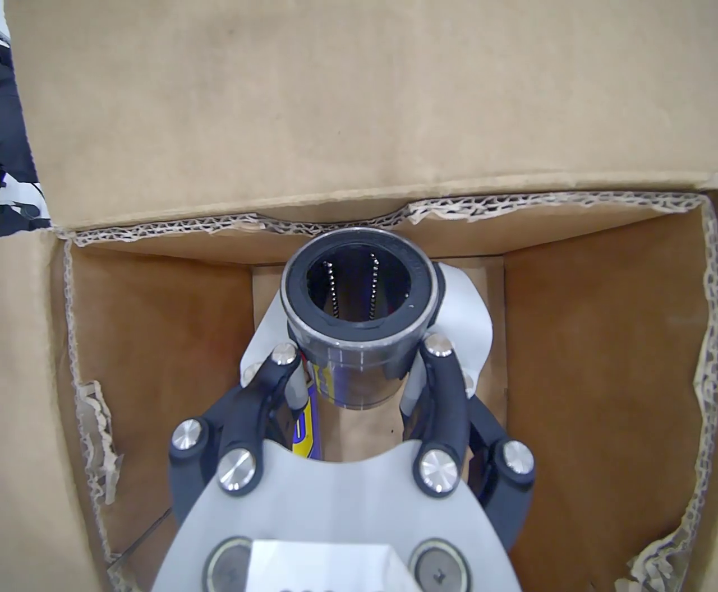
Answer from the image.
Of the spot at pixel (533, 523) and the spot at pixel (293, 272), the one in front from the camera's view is the spot at pixel (293, 272).
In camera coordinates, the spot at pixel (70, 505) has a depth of 4.0 inches.
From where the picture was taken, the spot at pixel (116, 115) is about 3.3 inches away.
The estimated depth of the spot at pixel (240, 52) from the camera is 2.9 inches.
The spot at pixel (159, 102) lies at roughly 3.2 inches from the camera.
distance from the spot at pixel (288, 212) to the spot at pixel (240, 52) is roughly 1.9 inches
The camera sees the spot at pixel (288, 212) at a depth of 3.5 inches.
